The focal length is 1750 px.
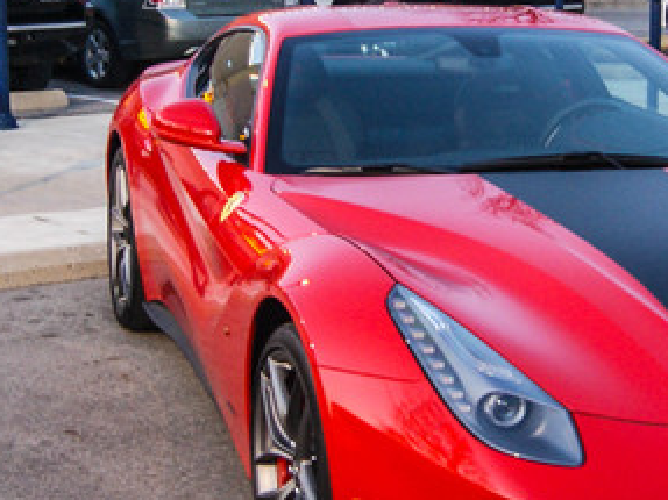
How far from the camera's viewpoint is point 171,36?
15.1m

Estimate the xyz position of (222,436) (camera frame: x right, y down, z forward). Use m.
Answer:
(-0.36, 0.61, 5.70)

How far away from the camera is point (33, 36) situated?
45.9 feet

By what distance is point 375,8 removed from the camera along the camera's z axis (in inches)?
231

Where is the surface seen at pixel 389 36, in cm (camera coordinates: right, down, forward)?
(18, -67, 548)

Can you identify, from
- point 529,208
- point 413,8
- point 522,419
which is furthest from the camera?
point 413,8

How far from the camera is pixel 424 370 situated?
376cm

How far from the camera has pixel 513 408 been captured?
3656 mm

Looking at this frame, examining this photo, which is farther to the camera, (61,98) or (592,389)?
(61,98)

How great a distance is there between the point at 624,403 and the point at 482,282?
0.56m

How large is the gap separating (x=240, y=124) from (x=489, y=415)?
212 cm

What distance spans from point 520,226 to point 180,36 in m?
11.0

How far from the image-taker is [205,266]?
5191mm

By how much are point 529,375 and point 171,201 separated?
2.37m

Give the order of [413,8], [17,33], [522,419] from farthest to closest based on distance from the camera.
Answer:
[17,33], [413,8], [522,419]

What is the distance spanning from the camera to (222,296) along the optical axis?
491 cm

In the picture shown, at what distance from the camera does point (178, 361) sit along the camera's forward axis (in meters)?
6.59

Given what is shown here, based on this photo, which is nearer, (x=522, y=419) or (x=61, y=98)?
(x=522, y=419)

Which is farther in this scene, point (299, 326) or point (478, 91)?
point (478, 91)

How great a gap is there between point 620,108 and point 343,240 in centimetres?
137

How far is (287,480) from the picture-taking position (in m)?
4.24

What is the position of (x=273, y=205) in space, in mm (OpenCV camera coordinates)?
(-164, -120, 4763)

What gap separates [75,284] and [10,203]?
1933 millimetres
